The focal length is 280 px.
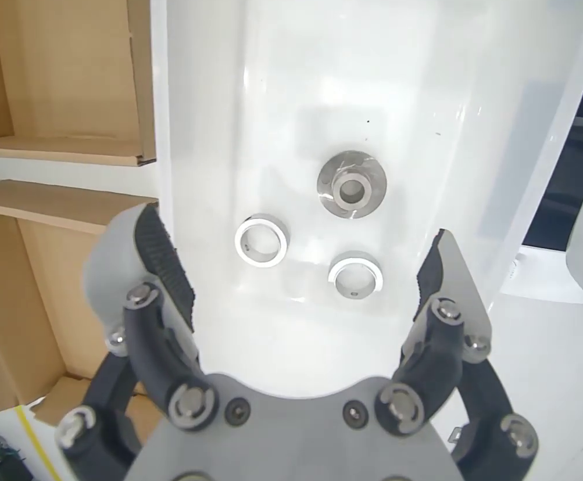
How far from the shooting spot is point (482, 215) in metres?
0.220

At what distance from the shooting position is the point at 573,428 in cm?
116.3

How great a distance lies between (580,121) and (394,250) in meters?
0.538

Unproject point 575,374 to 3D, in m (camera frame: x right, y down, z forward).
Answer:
(1.122, 0.537, 1.027)

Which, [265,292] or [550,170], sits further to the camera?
[265,292]

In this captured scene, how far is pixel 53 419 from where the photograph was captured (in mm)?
373

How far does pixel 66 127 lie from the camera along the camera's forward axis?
254mm

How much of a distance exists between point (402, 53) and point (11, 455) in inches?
157.59

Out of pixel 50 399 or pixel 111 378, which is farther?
pixel 50 399

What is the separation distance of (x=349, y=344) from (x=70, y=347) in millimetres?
392

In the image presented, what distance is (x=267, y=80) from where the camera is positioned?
20.8cm

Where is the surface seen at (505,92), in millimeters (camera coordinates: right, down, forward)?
(152, -105, 181)

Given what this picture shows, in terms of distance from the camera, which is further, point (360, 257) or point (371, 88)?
point (360, 257)

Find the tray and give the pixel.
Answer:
[542, 140]

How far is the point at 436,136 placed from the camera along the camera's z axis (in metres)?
0.202

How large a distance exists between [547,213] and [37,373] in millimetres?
919

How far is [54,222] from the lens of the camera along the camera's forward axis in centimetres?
21.6

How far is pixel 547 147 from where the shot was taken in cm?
11.4
